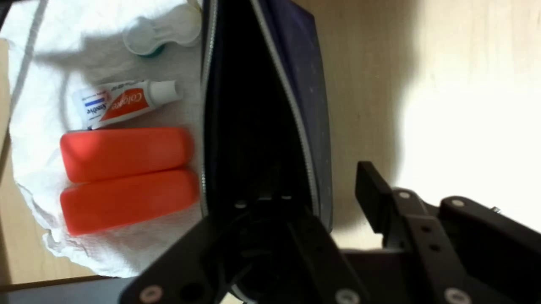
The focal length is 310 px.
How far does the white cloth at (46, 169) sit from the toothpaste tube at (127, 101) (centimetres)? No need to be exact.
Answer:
10 centimetres
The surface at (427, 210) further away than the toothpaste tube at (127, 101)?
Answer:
no
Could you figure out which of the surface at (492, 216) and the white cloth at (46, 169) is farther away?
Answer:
the white cloth at (46, 169)
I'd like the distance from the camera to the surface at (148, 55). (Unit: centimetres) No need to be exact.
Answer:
26 centimetres
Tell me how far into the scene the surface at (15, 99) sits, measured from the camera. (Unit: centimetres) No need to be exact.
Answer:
28 centimetres
